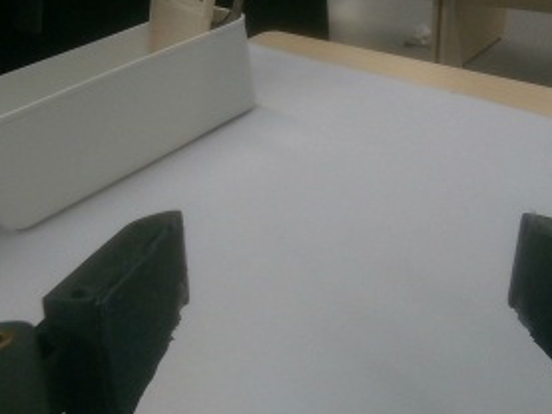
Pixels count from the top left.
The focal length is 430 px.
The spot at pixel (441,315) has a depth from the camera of 0.242 m.
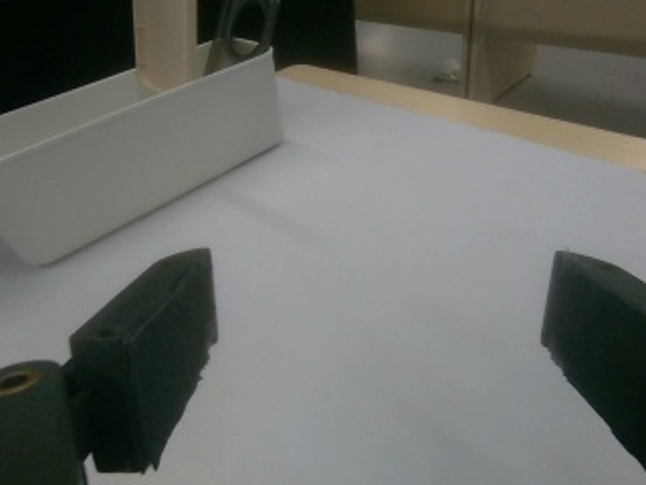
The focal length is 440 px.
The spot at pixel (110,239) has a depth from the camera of 0.380 m.
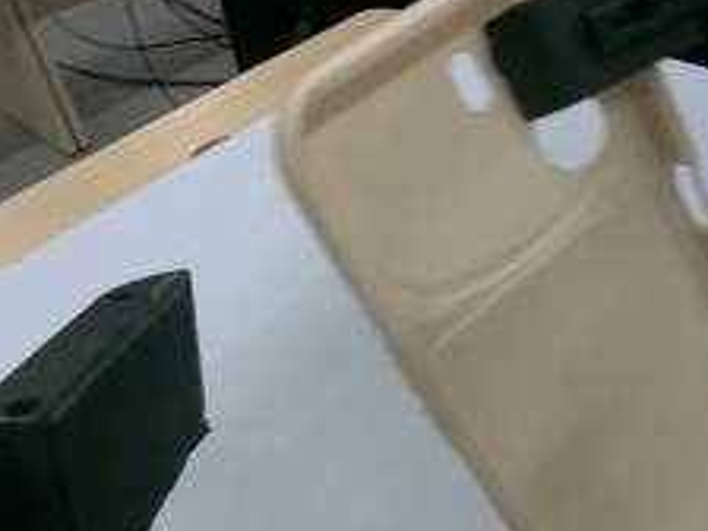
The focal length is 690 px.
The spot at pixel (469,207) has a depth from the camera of 0.145 m.
